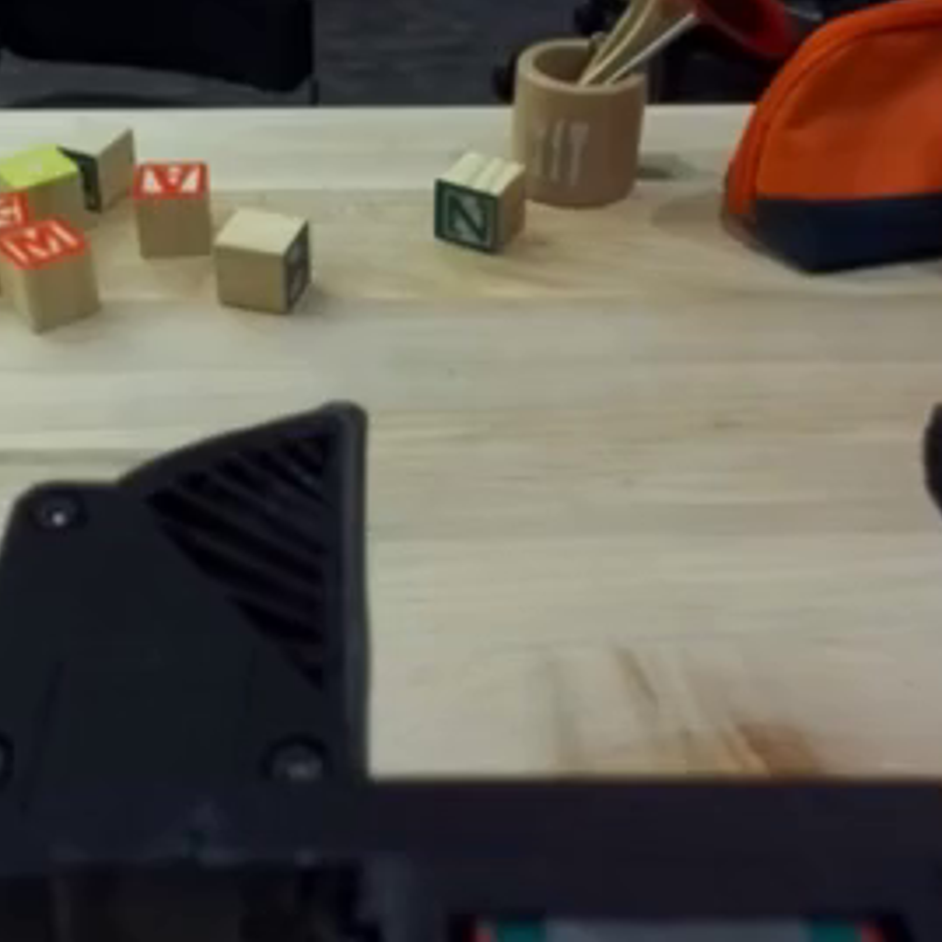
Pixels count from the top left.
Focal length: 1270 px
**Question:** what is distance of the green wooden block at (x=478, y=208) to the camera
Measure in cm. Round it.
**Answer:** 54 cm.

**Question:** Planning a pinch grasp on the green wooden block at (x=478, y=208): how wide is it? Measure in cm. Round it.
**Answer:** I'd say 4 cm.

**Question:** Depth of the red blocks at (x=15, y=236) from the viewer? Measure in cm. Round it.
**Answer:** It's roughly 51 cm from the lens.

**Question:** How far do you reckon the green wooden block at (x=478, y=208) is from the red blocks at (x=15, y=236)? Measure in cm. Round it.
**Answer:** Somewhere around 19 cm.

